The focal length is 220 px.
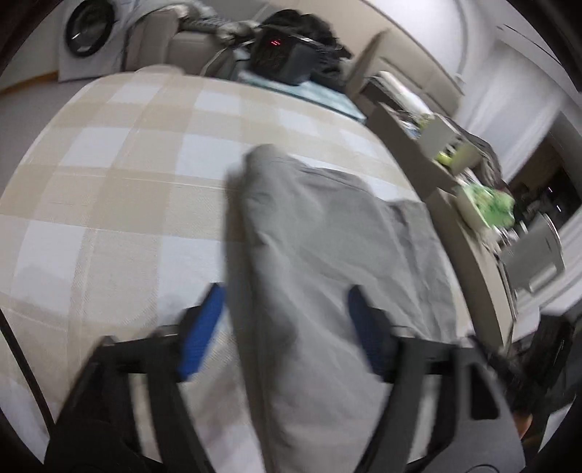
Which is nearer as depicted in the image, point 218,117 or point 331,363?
point 331,363

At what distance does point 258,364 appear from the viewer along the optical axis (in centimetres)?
15.8

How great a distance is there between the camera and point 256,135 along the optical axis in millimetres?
352

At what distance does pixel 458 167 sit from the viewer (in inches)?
25.62

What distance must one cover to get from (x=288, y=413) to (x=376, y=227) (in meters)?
0.244

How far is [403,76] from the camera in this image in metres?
1.732

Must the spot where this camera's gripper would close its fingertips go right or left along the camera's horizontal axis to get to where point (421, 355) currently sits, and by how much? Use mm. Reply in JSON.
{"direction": "right", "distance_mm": 49}

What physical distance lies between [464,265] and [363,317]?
437mm

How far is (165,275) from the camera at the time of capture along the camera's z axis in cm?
16.6

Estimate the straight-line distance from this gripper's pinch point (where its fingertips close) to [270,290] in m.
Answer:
0.038

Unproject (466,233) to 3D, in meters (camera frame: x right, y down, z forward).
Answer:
(0.405, 0.006, 0.383)

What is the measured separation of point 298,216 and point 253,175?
0.064 metres

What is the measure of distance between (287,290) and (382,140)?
786mm

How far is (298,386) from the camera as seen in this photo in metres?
0.138

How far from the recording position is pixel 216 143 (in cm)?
30.1

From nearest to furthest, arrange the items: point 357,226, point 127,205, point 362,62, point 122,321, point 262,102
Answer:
1. point 122,321
2. point 127,205
3. point 357,226
4. point 262,102
5. point 362,62

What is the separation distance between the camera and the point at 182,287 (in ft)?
0.550

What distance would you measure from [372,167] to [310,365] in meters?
0.445

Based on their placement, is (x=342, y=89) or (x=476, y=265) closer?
(x=476, y=265)

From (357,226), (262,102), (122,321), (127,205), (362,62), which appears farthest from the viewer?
(362,62)

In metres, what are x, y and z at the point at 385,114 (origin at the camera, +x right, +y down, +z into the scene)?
(0.399, -0.463, 0.746)

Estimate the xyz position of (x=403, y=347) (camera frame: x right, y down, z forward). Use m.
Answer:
(0.044, 0.043, 0.066)

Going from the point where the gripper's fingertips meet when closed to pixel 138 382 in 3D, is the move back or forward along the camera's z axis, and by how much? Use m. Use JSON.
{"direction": "back", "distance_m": 0.025}

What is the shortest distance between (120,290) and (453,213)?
0.590 meters

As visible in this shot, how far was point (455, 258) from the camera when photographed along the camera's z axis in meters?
0.382

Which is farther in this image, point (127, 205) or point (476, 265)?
point (476, 265)

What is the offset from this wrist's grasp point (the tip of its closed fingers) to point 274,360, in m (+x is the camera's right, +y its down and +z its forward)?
(-0.008, 0.060, 0.013)
